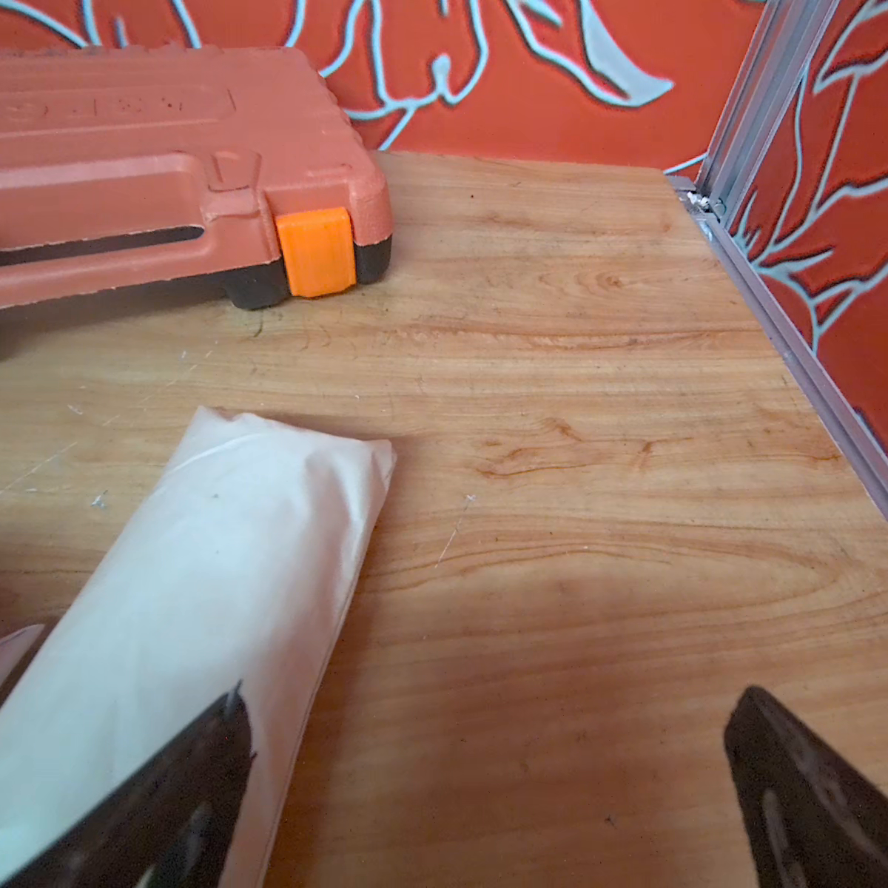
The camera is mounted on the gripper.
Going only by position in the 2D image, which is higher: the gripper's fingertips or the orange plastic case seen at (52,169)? the orange plastic case seen at (52,169)
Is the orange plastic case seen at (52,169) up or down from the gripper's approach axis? up
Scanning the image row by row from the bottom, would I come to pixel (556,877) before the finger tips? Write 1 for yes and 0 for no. 1
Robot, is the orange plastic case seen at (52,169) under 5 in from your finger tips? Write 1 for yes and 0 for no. 0
